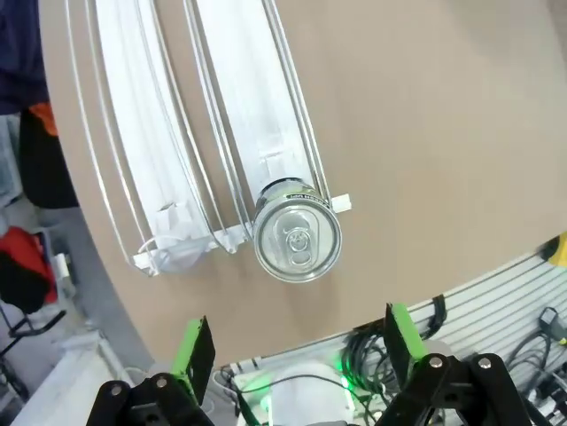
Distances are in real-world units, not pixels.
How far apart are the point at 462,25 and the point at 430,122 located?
0.467ft

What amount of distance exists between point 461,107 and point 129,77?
0.374 metres

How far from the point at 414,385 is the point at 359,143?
280mm

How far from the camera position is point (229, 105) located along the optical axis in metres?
0.301

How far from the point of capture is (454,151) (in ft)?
1.102

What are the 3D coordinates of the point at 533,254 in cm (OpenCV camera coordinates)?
(52.0, 5.1, 54.4)

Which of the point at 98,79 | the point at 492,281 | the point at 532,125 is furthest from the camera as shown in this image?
the point at 492,281

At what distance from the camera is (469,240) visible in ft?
1.206

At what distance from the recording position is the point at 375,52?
301 mm

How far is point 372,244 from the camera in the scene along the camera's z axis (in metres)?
0.358

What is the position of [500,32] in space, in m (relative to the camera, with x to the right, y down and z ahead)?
(0.275, -0.258, 0.297)

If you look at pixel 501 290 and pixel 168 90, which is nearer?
pixel 168 90

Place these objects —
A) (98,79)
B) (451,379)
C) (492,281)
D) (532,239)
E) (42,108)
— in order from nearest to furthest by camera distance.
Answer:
(451,379) → (98,79) → (532,239) → (492,281) → (42,108)

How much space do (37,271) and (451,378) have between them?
57.32 inches

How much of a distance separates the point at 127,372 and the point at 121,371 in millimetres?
33

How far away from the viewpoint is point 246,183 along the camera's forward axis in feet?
1.069

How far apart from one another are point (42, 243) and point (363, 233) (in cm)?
134.6

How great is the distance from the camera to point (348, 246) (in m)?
0.357

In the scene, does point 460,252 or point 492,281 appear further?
point 492,281

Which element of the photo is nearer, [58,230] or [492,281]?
[492,281]

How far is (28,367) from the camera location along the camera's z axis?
1413 millimetres

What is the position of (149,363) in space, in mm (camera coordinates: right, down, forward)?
(-714, 676, 1427)

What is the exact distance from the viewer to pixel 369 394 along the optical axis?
52.8 cm
